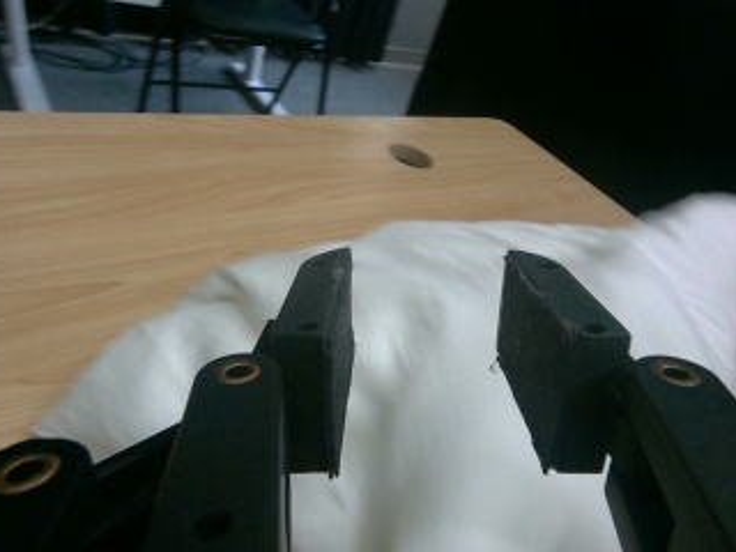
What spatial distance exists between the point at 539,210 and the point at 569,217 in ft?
0.125

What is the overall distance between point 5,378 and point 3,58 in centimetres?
179.4

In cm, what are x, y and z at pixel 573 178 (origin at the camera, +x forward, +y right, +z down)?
(61.9, 25.9, -12.3)

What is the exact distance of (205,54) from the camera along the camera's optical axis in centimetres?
205.5

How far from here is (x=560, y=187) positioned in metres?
0.583

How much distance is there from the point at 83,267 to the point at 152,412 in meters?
0.111

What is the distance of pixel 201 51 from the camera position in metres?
2.073

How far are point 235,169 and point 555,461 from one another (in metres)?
0.371

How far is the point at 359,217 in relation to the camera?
406mm

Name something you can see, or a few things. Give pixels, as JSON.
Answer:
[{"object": "cloth", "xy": [435, 458]}]

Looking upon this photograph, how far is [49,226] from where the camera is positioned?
30.0 centimetres

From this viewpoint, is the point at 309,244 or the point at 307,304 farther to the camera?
the point at 309,244

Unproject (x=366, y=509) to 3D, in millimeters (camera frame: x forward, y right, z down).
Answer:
(221, 0, 104)

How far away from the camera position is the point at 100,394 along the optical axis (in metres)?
0.228

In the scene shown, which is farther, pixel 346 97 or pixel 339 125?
pixel 346 97

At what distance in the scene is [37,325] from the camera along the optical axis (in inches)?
9.81

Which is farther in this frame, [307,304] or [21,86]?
[21,86]

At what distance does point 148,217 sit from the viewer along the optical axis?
332 mm
